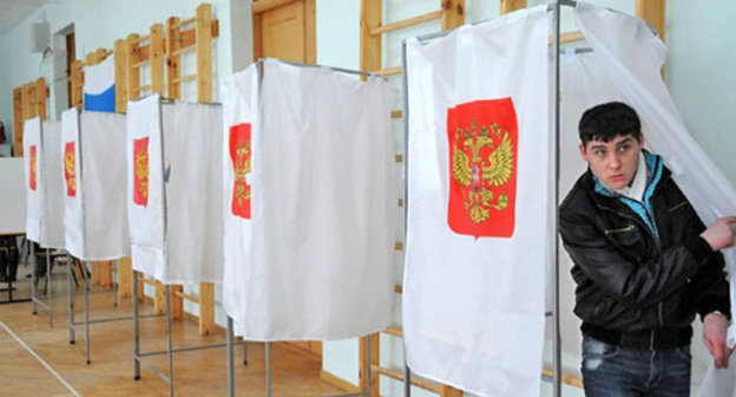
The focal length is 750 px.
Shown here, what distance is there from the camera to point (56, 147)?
5465mm

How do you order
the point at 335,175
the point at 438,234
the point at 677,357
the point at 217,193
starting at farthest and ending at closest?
the point at 217,193, the point at 335,175, the point at 438,234, the point at 677,357

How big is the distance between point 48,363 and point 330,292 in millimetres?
2604

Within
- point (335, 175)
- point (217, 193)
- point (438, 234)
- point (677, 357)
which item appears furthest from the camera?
point (217, 193)

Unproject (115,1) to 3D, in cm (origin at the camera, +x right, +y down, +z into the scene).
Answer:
(-238, -185, 703)

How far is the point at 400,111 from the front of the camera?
10.6 ft

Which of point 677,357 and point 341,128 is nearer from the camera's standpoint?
point 677,357

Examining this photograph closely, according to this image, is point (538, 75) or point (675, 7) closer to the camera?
point (538, 75)

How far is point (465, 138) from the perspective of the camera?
6.44ft

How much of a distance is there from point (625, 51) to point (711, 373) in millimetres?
822

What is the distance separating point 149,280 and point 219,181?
115 inches

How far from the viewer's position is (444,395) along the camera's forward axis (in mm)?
2965

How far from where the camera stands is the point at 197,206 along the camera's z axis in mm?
3715

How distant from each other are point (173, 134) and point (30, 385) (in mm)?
1598

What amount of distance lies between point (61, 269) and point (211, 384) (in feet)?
18.0

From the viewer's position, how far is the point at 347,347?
3803mm

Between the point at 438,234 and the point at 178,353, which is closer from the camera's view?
the point at 438,234

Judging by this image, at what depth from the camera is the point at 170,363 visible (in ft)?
11.9

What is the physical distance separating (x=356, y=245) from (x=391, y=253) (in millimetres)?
168

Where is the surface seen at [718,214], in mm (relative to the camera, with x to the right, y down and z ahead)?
(823, 37, 1755)

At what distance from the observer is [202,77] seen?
508 cm

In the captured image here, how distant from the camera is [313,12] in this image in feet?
14.4

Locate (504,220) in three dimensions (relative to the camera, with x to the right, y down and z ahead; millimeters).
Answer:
(337, 54, 1854)
